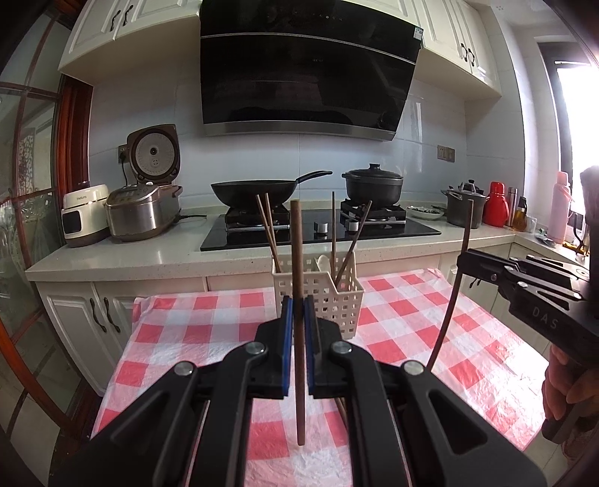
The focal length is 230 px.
In this image, is the spot at (212, 256) over 200 millimeters away from the camera?

Yes.

the depth at the spot at (169, 68)? I need it in mm. Roughly is fine.

Along the camera's viewing axis, the spot at (169, 68) is 749 millimeters out.

I'd like the distance from the camera to the spot at (204, 354). I need it in mm. Roughly is fine.

The depth of the spot at (204, 354) is 355 millimeters.

Depth reading at the spot at (383, 262)? I need it in mm. Roughly is fine.

Along the camera's viewing axis, the spot at (383, 262) is 629 millimeters out.

Can you tell if the spot at (327, 138) is more than 500 millimeters away from the camera?

Yes.

Out of the spot at (251, 169) and the spot at (374, 76), which is closer in?

Between the spot at (251, 169) and the spot at (374, 76), the one closer to the camera is the spot at (374, 76).

how far between the spot at (374, 76) and the spot at (169, 68)
I need it in mm. Roughly is fine.

The Euclidean distance from the spot at (374, 76) to the spot at (169, 68) measures 979 millimeters.

